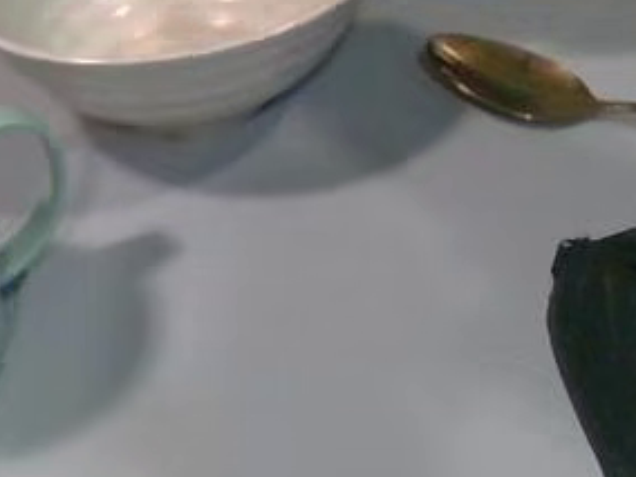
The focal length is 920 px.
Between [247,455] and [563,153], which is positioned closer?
[247,455]

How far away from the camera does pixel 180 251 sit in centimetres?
30.9

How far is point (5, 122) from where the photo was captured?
0.265 m

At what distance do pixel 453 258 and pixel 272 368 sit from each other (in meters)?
0.072

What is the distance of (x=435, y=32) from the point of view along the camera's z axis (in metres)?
0.401

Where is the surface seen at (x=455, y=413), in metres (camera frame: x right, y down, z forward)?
(0.037, 0.048, 0.261)

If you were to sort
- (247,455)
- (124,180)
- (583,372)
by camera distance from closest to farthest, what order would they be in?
(583,372), (247,455), (124,180)

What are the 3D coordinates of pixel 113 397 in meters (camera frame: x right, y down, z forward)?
(-0.061, 0.047, 0.267)

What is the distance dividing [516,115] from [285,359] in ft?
0.462

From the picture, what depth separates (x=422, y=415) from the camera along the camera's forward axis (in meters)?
0.261

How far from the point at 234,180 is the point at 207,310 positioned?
0.206 ft

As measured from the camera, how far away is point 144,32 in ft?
1.311

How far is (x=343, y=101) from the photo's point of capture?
36.5cm

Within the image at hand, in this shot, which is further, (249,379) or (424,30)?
(424,30)

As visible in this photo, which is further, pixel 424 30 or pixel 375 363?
pixel 424 30

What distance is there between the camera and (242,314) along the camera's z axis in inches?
11.39

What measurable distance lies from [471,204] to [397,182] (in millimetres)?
27

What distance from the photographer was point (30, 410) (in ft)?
0.870

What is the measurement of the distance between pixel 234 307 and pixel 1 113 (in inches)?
3.73

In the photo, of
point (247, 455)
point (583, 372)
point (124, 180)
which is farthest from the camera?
point (124, 180)

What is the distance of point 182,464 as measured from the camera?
0.251m

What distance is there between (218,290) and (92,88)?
0.088 meters

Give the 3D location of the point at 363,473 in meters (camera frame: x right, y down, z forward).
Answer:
(0.011, 0.062, 0.248)
